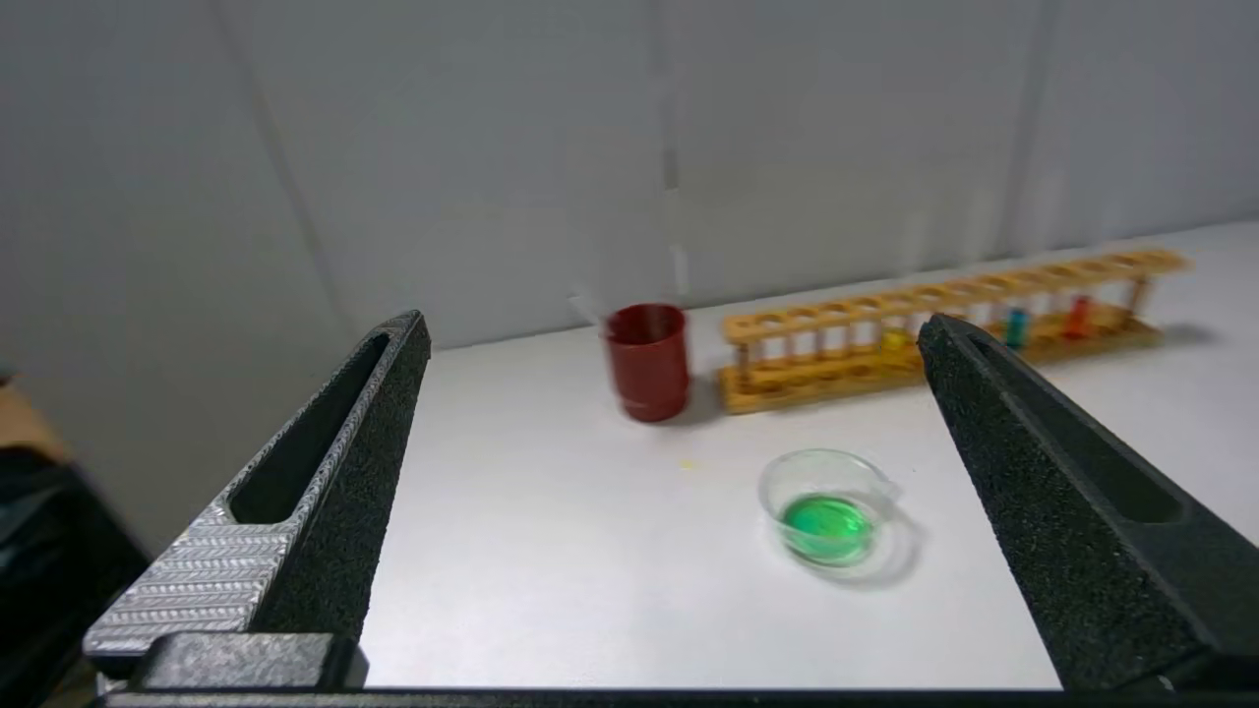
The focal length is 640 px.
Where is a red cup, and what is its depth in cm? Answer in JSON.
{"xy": [649, 347], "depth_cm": 55.6}
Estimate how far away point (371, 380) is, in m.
0.100
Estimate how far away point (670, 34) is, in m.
0.619
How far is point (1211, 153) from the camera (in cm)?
71.5
